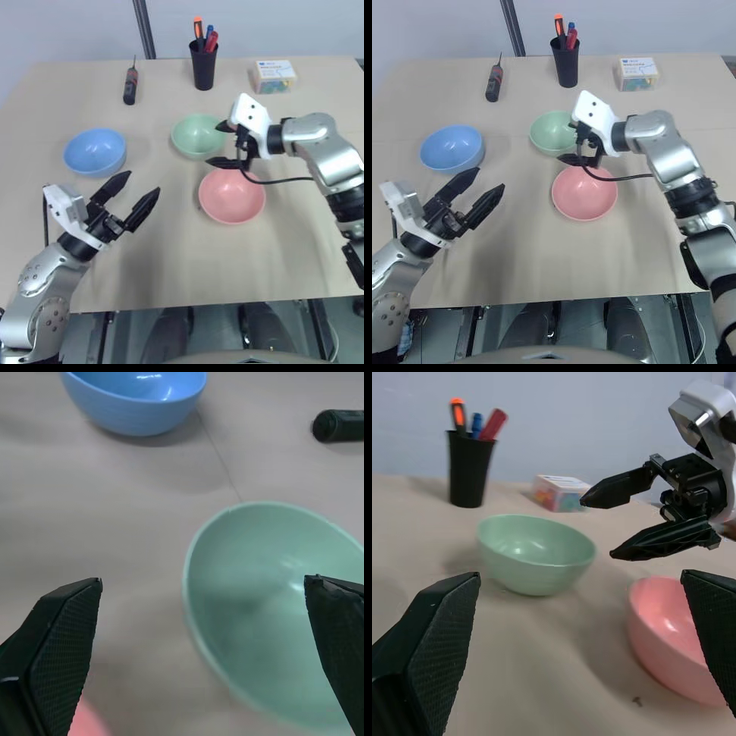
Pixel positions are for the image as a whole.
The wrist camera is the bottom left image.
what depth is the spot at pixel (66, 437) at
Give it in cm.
26.6
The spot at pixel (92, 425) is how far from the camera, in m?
0.283
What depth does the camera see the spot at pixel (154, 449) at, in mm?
288
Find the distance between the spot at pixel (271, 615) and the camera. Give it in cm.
20.8
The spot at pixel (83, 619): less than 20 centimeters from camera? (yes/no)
Yes
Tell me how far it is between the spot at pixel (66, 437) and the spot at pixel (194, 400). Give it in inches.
4.6
